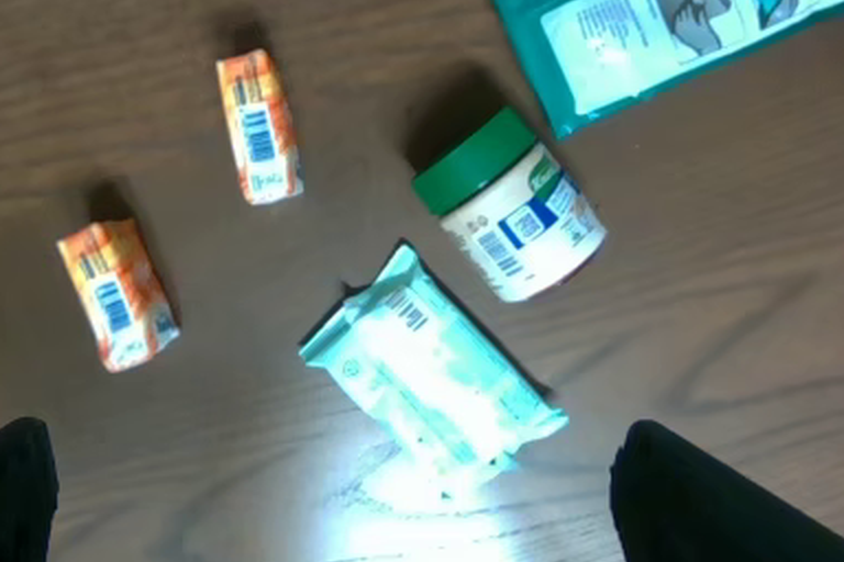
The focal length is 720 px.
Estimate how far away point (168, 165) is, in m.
0.412
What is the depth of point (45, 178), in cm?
41.3
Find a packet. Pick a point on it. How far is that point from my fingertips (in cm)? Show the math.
Where the fingertips would meet: at (320, 459), depth ≈ 9.5 cm
Packet: at (398, 345), depth ≈ 39.1 cm
Ahead = object depth - fingertip depth = 39.1 - 9.5 = 29.6 cm
Right of the fingertips ≈ 4.0 cm
Down from the fingertips ≈ 4.2 cm
Total distance = sqrt(ahead^2 + right^2 + down^2) = sqrt(29.6^2 + 4.0^2 + 4.2^2) = 30.2 cm
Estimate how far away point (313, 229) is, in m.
0.411
